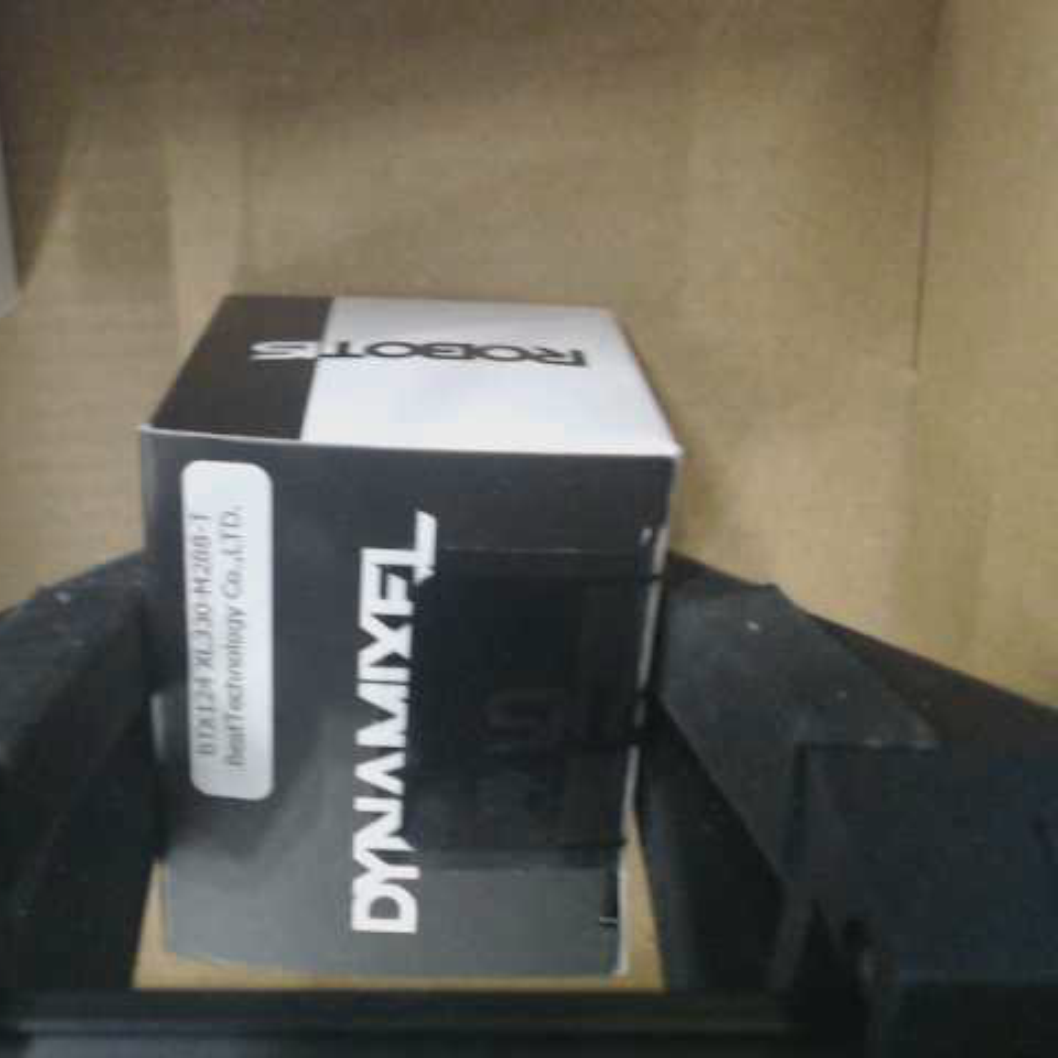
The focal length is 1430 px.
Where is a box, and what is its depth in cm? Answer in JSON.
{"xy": [408, 497], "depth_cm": 12.1}
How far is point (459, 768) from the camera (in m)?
0.132
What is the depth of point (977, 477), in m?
0.152
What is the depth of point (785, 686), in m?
0.103
